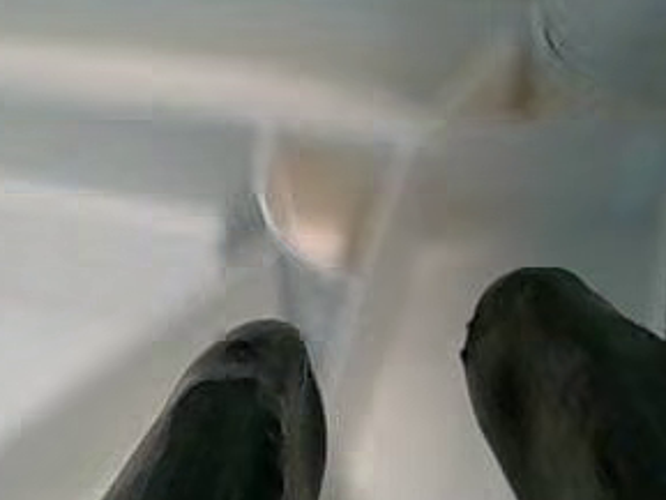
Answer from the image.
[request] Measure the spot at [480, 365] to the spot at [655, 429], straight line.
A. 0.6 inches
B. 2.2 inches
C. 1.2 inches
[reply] C
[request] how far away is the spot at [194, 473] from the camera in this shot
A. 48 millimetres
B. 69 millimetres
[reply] B
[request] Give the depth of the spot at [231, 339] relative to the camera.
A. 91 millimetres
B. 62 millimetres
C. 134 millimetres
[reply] A
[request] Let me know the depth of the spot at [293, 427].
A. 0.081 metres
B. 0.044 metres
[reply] A
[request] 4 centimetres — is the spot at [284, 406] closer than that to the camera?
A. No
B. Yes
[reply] A
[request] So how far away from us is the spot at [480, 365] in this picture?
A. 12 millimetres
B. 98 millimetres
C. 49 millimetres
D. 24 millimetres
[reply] B
